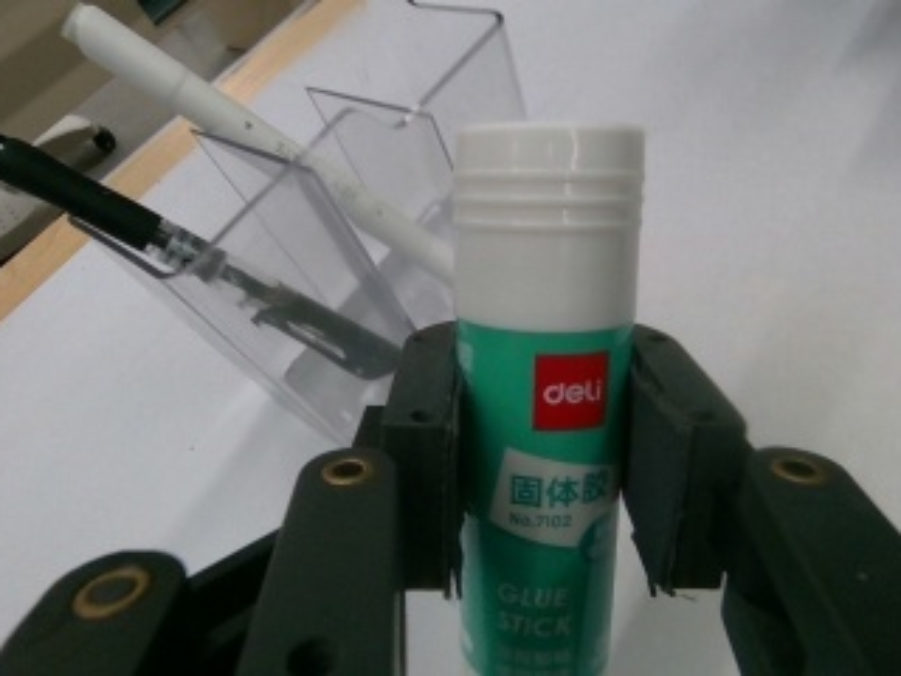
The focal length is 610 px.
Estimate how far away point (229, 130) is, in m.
0.18
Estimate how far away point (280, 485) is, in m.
0.22
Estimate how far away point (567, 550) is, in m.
0.09
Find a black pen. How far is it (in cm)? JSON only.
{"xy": [21, 164], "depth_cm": 15.2}
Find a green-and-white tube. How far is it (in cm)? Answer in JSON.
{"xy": [547, 176], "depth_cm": 7.6}
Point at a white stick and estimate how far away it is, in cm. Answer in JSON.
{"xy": [116, 49], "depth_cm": 15.9}
